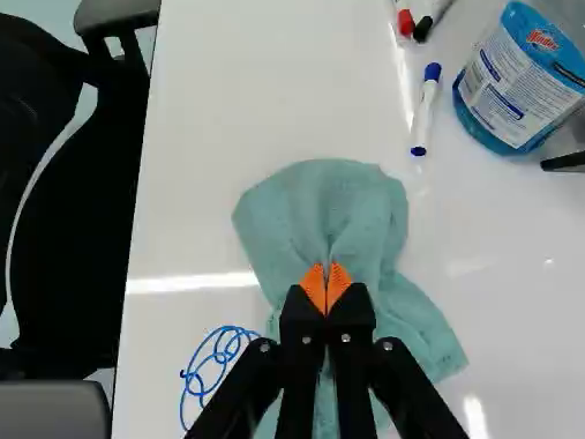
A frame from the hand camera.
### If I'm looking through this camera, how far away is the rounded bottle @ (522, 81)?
21.2 centimeters.

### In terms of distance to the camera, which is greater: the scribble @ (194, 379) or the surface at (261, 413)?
The scribble @ (194, 379).

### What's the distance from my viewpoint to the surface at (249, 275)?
25.8 centimeters.

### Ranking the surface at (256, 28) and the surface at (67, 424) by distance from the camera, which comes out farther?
The surface at (256, 28).

